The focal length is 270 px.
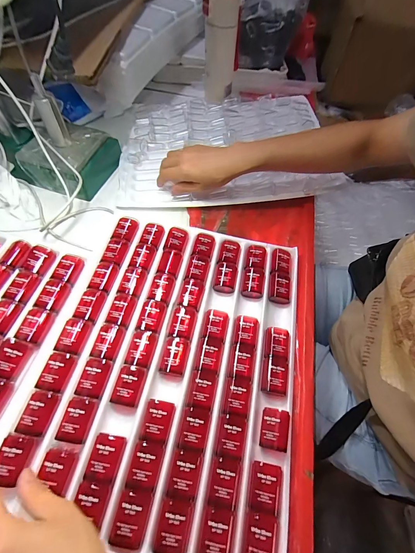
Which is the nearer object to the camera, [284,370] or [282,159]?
[284,370]

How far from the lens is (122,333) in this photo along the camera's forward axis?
0.345 meters

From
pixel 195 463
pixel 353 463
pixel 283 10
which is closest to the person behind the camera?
pixel 195 463

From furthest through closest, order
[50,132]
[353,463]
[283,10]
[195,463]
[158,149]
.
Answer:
1. [283,10]
2. [158,149]
3. [50,132]
4. [353,463]
5. [195,463]

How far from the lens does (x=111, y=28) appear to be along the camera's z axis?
0.562 metres

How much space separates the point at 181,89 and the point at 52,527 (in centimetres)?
82.2

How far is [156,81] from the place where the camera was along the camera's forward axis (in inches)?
25.84

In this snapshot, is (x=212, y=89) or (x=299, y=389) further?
(x=212, y=89)

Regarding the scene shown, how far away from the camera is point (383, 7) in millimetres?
1004

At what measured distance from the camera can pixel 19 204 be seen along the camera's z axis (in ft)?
1.490

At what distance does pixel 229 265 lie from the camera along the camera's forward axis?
0.402 m

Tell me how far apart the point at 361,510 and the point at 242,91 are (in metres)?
1.054

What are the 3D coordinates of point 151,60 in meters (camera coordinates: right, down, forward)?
(-0.119, -0.467, 0.591)

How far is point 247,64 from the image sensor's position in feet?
2.208

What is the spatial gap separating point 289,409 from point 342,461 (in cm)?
15.8

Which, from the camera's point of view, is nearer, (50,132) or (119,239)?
(119,239)

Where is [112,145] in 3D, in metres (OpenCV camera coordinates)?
(-0.172, -0.239, 0.503)

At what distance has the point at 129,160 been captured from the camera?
511 millimetres

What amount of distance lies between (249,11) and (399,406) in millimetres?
801

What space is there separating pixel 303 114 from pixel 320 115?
778mm

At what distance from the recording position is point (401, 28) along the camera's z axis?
1.035m

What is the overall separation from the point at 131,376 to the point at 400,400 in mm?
295

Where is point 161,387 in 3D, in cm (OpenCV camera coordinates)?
(-5.4, 13.4, 32.5)
